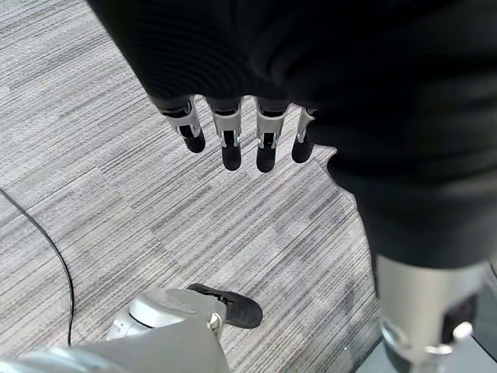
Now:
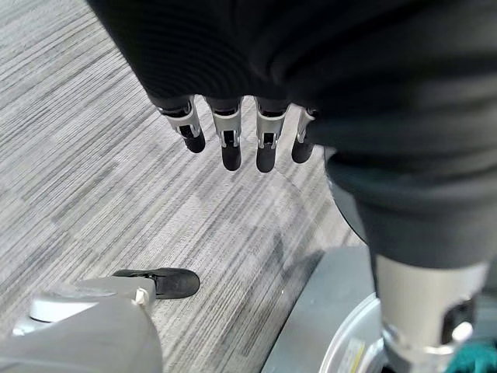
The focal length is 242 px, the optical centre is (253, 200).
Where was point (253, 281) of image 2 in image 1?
[315, 329]
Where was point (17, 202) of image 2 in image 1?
[127, 209]
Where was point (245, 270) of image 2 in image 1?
[308, 314]
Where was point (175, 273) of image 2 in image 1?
[242, 301]
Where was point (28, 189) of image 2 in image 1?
[137, 199]
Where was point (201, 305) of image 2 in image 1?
[259, 340]
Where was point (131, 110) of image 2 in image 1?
hidden
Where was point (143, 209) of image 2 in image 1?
[224, 233]
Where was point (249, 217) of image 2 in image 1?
[321, 259]
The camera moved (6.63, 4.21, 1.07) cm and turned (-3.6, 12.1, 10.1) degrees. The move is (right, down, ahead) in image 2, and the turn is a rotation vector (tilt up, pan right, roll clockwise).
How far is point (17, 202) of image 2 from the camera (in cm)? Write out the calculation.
In image 1: (127, 209)
Lens distortion: small
With the camera's turn undone = (127, 209) rotated by (3.6, -12.1, -10.1) degrees = (57, 224)
Shift in x = 57 − 17 = 40 px
Pixels from centre = 57 − 253 = -196 px
Depth = (focal length × move right − pixels from centre × move ahead) / shift = (242 × 6.63 − (-196) × 1.07) / 40 = (1604.46 − (-209.72)) / 40 = 1814.18 / 40 = 45.4 cm
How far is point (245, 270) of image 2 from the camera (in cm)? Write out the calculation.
In image 1: (308, 314)
Lens distortion: small
With the camera's turn undone = (308, 314) rotated by (3.6, -12.1, -10.1) degrees = (272, 286)
Shift in x = 272 − 245 = 27 px
Pixels from centre = 272 − 253 = 19 px
Depth = (focal length × move right − pixels from centre × move ahead) / shift = (242 × 6.63 − 19 × 1.07) / 27 = (1604.46 − 20.33) / 27 = 1584.13 / 27 = 58.7 cm
